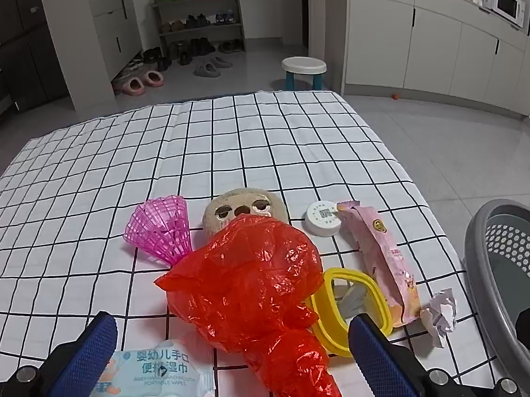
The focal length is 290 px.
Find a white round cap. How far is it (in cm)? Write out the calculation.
Pixel: (323, 221)
Endpoints: (305, 218), (339, 218)
Span in pixels = 339 - 305 = 34 px
Physical span ≈ 3.4 cm
Distance from the camera = focal length × physical span / span in pixels = 290 × 3.4 / 34 = 29.0 cm
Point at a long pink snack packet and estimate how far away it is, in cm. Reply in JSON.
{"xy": [383, 257], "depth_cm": 22.0}
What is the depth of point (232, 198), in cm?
25.7
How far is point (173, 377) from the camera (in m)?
0.17
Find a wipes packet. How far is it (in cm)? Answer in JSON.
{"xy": [168, 378], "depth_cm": 16.6}
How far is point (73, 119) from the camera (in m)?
1.71
